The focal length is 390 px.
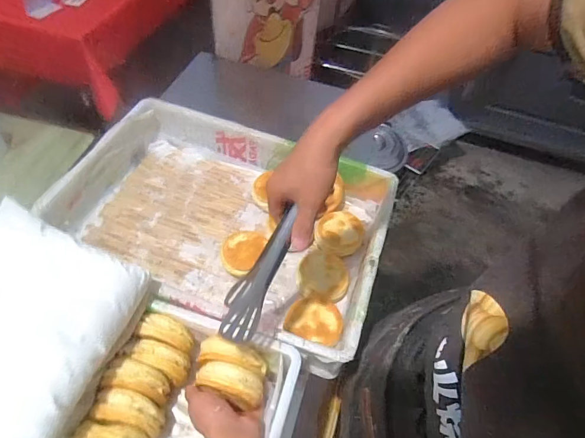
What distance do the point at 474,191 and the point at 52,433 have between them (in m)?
2.227

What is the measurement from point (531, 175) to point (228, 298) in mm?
2277

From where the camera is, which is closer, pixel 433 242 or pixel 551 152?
pixel 433 242

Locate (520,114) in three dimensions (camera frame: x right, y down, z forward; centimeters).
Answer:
(120.4, -55.5, 205.2)

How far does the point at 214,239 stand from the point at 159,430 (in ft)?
1.187

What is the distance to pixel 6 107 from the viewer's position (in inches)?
71.13

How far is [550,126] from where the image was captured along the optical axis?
2.102 m

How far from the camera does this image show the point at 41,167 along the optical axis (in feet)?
4.628

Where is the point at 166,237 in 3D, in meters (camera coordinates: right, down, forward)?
(-0.260, 0.037, 0.803)

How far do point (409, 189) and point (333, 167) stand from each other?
1.803m

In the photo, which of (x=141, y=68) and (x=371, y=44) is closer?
(x=141, y=68)

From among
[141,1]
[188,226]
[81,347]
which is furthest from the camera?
[141,1]

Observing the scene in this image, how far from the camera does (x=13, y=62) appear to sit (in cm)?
160.9

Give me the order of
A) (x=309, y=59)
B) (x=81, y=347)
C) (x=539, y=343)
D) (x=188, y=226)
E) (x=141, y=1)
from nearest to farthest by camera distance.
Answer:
(x=539, y=343)
(x=81, y=347)
(x=188, y=226)
(x=309, y=59)
(x=141, y=1)

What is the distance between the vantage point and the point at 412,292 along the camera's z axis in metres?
1.834

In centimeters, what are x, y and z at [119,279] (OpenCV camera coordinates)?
(-24.1, 8.5, 54.2)

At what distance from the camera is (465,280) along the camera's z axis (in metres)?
1.865

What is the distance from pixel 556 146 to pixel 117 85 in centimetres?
233.6

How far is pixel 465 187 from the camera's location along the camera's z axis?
87.43 inches

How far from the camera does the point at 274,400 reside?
1.784 ft

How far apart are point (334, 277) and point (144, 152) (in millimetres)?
532

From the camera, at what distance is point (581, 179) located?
217.7cm
